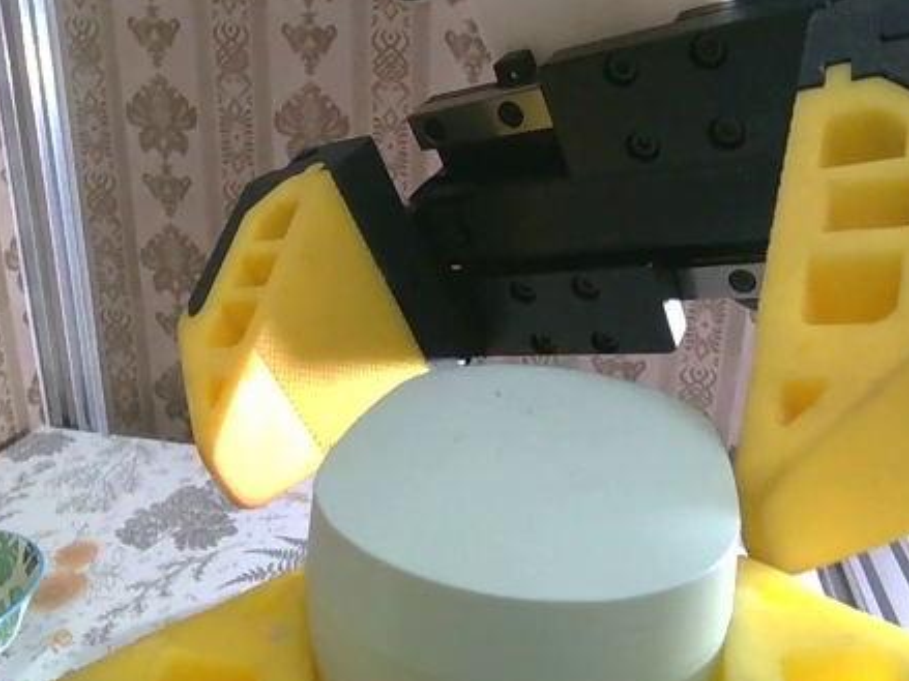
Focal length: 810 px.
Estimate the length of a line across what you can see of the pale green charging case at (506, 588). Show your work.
Physical span ≈ 3.7 cm
Opposite edges: (307, 588), (734, 588)
Span in the image = 734 − 307 = 427 px
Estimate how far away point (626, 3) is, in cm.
14.8
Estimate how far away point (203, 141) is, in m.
0.717
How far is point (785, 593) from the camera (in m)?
0.078
